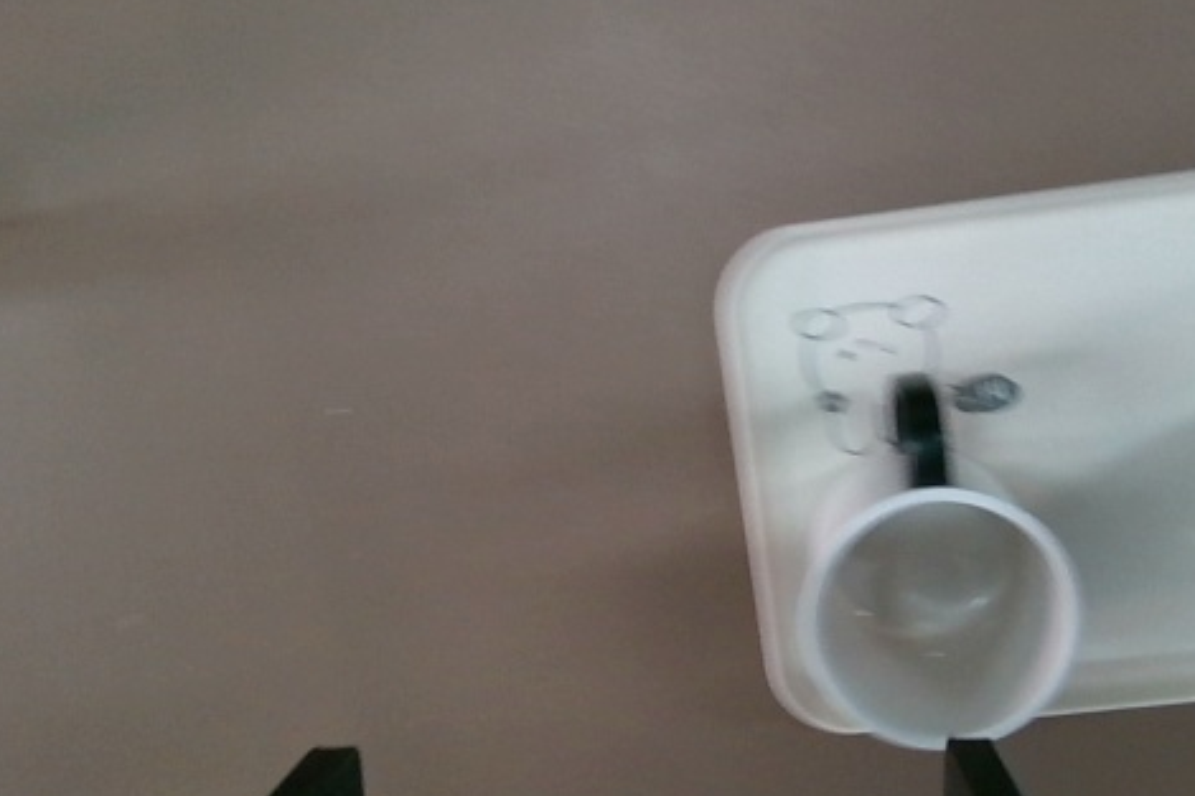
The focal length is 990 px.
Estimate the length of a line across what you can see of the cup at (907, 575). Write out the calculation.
Real span ≈ 11.2 cm
Edge pixels: (837, 488), (1026, 722)
Apparent span = √((1026 - 837)² + (722 - 488)²) = 301 px
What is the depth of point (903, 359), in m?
0.408
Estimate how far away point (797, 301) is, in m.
0.406
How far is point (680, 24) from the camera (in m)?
0.391
